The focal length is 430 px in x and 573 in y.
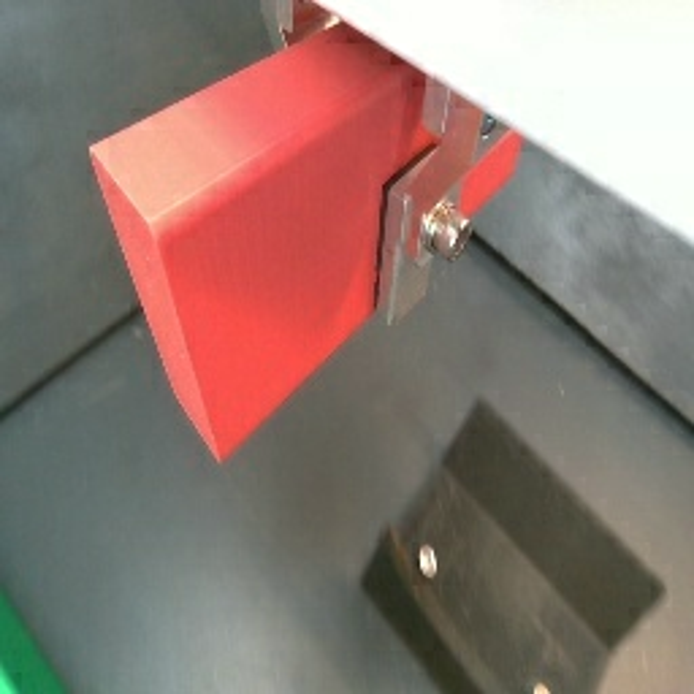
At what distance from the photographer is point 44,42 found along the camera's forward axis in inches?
10.18

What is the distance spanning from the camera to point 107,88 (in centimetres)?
27.9

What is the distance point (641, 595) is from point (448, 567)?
0.099 meters

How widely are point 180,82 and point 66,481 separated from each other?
0.217 meters

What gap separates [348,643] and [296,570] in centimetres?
4.1

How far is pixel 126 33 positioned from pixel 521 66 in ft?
0.993

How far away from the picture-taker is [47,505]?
24.7 centimetres

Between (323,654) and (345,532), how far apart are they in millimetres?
51

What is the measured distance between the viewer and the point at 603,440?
297mm

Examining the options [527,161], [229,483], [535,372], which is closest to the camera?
[229,483]

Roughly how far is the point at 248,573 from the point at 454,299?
21.6 cm

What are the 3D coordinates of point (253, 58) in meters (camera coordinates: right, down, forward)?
(-0.068, -0.174, 0.336)

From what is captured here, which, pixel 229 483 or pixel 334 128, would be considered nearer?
pixel 334 128

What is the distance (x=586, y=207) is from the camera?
325 millimetres

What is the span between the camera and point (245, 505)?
0.258m

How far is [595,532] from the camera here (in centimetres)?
23.2

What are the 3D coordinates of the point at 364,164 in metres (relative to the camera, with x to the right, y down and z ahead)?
(0.007, -0.038, 0.114)

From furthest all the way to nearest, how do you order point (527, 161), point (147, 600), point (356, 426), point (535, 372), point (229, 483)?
point (527, 161) > point (535, 372) > point (356, 426) > point (229, 483) > point (147, 600)

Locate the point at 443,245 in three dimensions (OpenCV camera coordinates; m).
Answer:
(0.031, -0.023, 0.125)

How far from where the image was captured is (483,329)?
0.330m

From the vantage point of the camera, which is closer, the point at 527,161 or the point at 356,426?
the point at 356,426

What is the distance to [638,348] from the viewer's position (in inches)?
12.25

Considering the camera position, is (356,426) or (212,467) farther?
(356,426)
